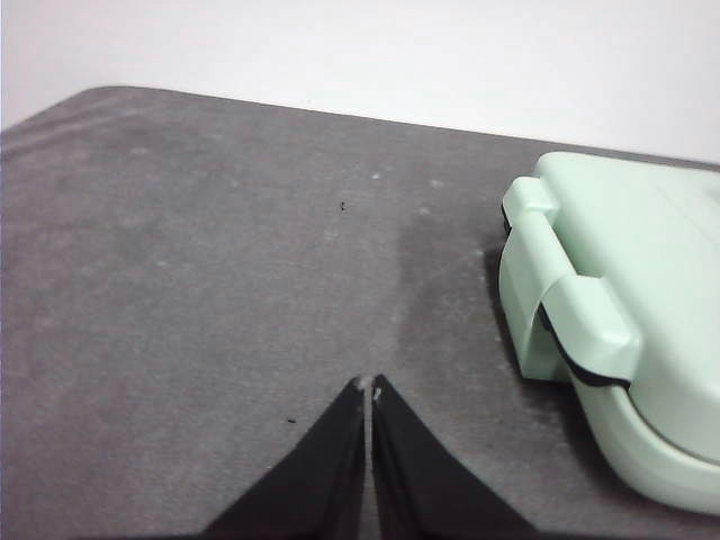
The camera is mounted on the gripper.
Side offset from my fingertips to the flat green lidded griddle at x=630, y=305, in cm?
Answer:
11.5cm to the right
Forward gap along the approach axis between gripper tips and the flat green lidded griddle at x=630, y=305, in cm?
Answer:
10.3cm
